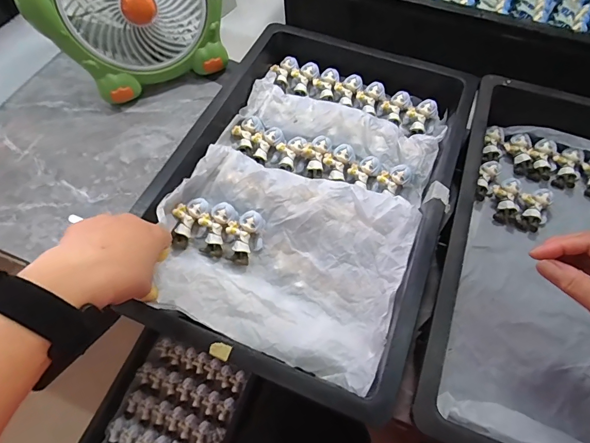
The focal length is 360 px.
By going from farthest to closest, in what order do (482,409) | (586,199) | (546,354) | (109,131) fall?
(109,131) > (586,199) > (546,354) > (482,409)

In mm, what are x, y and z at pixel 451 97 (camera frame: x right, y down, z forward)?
(218, -173, 492)

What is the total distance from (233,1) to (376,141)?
443 millimetres

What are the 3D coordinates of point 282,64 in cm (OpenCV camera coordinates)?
(-1.8, -24.2, 55.5)

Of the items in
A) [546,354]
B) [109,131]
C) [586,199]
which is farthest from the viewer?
[109,131]

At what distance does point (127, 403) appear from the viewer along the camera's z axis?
35.40 inches

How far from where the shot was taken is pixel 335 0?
0.583 m

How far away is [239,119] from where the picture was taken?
1.647 feet

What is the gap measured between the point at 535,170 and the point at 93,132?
640 millimetres

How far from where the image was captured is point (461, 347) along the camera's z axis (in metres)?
0.392

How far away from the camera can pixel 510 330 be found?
0.392m

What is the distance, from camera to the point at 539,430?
1.079ft

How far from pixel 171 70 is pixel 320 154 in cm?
29.4

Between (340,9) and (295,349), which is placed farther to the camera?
(340,9)

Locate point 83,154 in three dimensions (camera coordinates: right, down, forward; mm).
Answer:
(-308, -98, 544)

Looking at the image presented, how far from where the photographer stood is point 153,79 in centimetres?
57.7

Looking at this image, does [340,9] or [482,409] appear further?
[340,9]

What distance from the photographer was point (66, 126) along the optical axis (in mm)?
573

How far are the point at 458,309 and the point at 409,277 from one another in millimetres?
96

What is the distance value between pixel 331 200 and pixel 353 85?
204mm

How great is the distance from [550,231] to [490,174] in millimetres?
101

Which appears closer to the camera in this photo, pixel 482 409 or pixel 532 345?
pixel 482 409

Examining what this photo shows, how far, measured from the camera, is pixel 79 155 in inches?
21.42
